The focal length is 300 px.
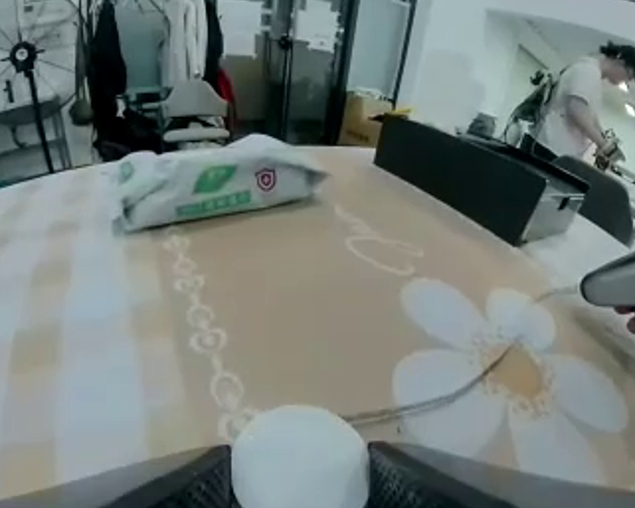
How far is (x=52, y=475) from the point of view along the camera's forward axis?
2.88 inches

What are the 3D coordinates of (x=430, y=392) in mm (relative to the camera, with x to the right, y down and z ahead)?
(59, 70, 139)

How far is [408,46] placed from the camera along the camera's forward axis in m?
3.633

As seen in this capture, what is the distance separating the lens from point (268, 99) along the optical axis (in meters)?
3.191

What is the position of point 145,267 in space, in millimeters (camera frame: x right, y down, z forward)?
(-119, 7, 190)

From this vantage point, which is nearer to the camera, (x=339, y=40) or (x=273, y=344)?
(x=273, y=344)

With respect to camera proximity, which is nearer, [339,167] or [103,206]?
[103,206]

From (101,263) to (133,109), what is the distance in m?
3.037

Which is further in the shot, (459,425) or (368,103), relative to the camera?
(368,103)

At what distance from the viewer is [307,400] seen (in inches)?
4.99

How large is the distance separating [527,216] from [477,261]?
9.4cm

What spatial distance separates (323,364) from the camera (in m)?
0.145

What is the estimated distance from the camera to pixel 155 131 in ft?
7.450

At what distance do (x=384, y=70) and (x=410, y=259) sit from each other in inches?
173.09

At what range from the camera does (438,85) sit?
12.948 ft

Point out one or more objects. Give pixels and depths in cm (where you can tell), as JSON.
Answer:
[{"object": "round white tape measure", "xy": [297, 475]}, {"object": "thin tape", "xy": [444, 400], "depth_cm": 13.6}]

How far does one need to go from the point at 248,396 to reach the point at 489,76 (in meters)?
5.978

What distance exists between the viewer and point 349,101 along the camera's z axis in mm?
3492
